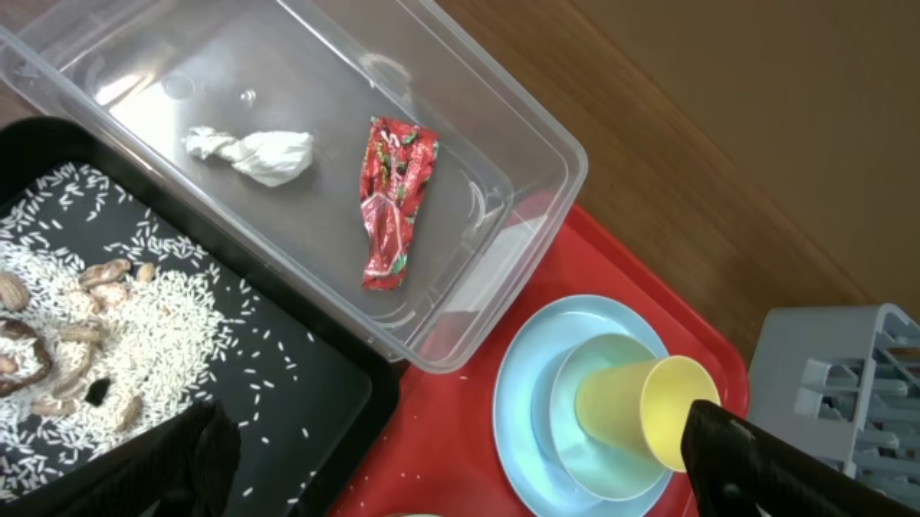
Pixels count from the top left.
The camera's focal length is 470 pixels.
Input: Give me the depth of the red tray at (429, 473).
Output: About 33.2 cm.
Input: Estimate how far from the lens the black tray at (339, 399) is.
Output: It's roughly 31.9 cm from the lens.
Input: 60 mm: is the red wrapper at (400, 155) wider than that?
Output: No
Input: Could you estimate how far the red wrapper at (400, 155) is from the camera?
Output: Approximately 35.9 cm.
